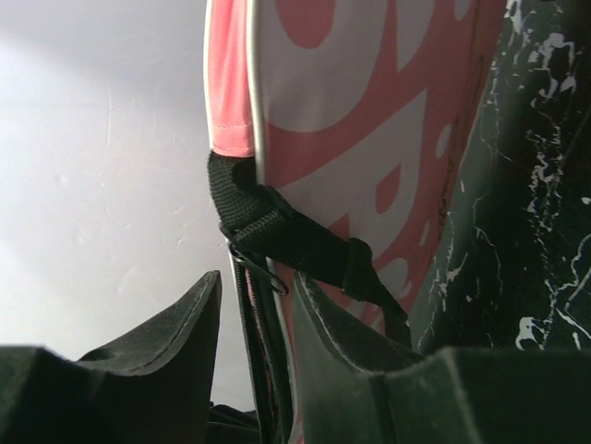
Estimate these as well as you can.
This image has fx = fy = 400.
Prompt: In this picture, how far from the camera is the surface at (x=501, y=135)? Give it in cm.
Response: It's 31 cm away.

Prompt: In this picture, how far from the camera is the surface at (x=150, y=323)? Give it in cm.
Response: It's 9 cm away.

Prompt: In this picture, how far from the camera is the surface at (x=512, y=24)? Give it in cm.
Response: It's 30 cm away.

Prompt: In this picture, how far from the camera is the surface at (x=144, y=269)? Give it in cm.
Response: It's 77 cm away.

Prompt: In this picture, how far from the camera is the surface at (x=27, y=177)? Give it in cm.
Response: It's 67 cm away.

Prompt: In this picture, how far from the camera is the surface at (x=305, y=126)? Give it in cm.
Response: It's 14 cm away.

